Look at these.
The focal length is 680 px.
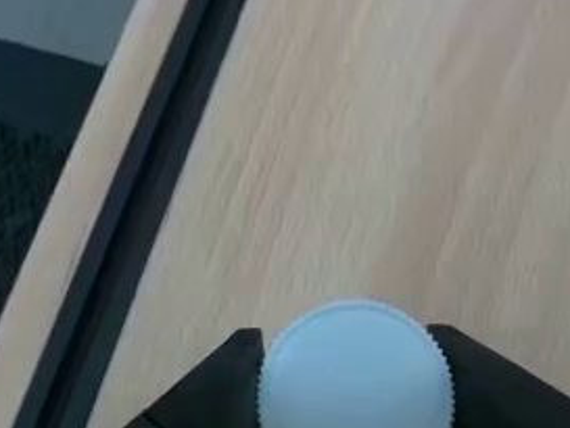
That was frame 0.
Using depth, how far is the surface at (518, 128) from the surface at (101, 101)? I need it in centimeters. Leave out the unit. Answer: 12.8
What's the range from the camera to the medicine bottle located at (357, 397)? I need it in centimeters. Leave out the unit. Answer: 8.6
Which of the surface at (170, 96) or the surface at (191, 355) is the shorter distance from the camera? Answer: surface at (191, 355)
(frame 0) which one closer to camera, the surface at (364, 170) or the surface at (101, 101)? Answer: surface at (364, 170)
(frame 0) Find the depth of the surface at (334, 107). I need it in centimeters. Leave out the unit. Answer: 17.0
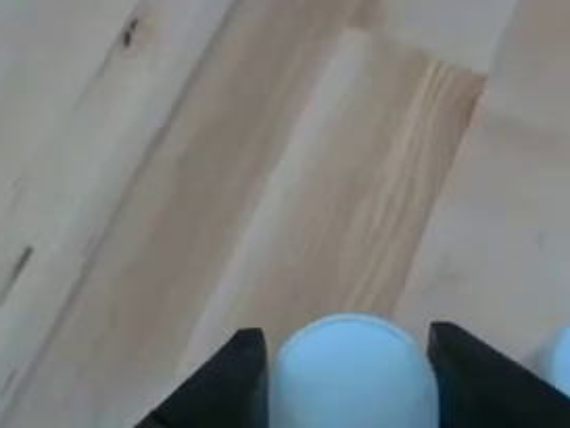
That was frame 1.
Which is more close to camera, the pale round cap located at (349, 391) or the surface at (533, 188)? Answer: pale round cap located at (349, 391)
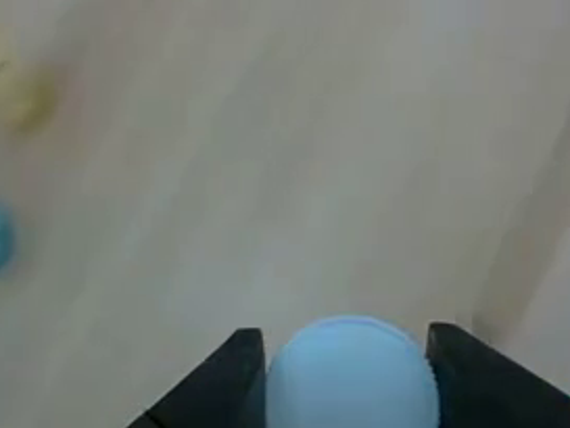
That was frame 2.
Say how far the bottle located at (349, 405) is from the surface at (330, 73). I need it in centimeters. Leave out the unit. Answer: 12.6
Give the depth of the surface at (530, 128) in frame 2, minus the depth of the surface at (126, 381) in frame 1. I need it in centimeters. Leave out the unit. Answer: 2.5
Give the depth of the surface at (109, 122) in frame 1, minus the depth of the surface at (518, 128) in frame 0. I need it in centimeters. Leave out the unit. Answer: 2.9
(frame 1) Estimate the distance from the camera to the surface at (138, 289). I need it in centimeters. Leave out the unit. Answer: 17.4
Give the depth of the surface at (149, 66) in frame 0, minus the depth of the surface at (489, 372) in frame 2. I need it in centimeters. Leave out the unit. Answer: 11.9
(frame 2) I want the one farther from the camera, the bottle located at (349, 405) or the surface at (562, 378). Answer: surface at (562, 378)
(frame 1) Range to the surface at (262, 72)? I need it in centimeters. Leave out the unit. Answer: 19.8
